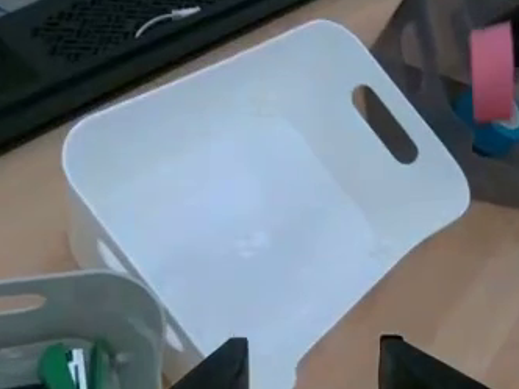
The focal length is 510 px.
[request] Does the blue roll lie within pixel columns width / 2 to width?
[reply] Yes.
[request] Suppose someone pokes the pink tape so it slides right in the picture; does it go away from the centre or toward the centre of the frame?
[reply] Away from the centre.
